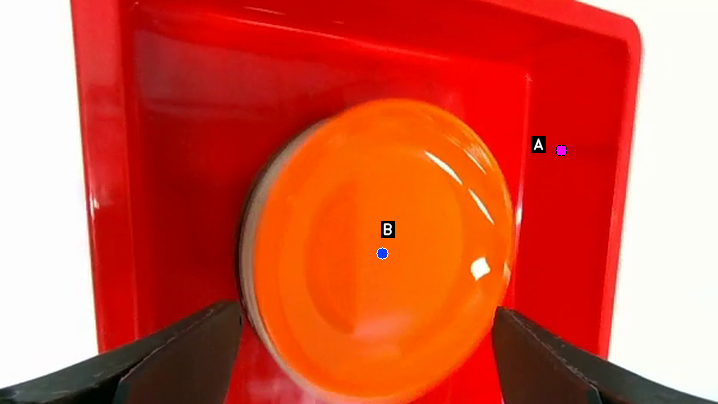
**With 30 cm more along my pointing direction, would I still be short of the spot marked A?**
no

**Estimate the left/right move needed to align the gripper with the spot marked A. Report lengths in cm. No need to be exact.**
It's 13 cm to the right.

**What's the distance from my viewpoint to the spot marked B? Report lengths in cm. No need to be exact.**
That's 25 cm.

